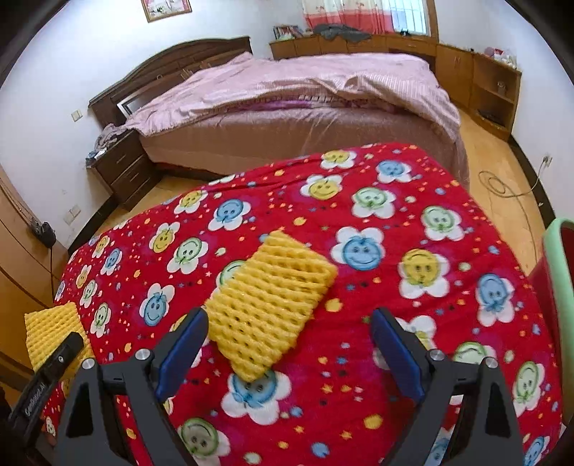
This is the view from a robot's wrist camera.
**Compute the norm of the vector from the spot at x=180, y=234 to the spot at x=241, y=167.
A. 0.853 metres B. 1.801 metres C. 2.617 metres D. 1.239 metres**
A. 0.853 metres

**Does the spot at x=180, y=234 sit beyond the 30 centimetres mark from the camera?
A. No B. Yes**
A. No

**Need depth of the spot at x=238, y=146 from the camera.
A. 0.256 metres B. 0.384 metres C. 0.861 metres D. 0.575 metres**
C. 0.861 metres

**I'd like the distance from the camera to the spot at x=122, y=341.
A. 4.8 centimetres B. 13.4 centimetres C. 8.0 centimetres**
B. 13.4 centimetres

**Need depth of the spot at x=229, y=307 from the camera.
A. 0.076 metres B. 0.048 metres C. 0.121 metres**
C. 0.121 metres

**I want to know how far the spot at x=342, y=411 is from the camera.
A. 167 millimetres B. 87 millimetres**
B. 87 millimetres

